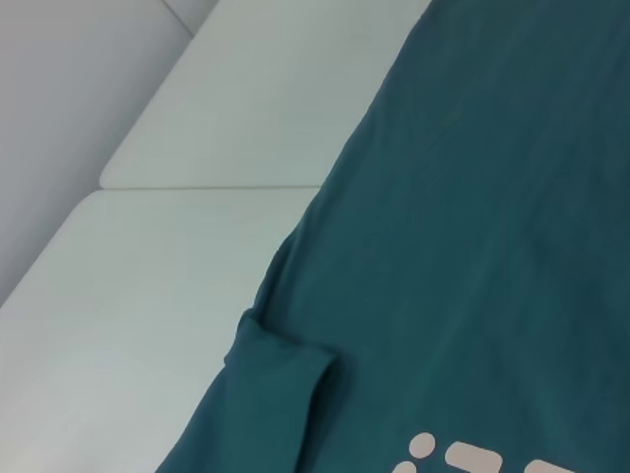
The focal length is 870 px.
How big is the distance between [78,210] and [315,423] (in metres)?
0.47

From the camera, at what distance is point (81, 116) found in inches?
35.42

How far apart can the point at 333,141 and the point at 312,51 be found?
0.477 feet

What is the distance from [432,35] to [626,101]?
0.657 ft

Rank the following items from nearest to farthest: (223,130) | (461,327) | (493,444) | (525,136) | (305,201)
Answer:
1. (493,444)
2. (461,327)
3. (525,136)
4. (305,201)
5. (223,130)

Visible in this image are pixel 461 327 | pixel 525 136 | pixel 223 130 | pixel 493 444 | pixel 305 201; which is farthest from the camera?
pixel 223 130

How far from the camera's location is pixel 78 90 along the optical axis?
894 millimetres

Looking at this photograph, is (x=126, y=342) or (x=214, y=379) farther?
(x=126, y=342)

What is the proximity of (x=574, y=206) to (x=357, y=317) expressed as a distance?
13.4 cm

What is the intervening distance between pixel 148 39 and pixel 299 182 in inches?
15.20

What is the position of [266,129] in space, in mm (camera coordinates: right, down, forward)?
(-40, -88, 724)

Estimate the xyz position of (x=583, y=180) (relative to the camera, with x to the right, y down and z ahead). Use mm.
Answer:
(140, -29, 466)

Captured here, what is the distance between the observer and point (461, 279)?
1.552 ft

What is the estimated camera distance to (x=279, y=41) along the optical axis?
0.82 metres

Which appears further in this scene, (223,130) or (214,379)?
(223,130)

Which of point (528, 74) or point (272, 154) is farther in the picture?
point (272, 154)

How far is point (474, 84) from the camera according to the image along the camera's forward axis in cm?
57.9

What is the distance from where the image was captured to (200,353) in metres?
0.58

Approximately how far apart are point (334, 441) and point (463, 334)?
0.09 metres

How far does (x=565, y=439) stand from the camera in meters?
0.38

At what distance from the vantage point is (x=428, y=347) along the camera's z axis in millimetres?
456

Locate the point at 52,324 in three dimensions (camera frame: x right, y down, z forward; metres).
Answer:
(-0.224, 0.075, 0.741)

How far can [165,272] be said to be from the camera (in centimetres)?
67.8
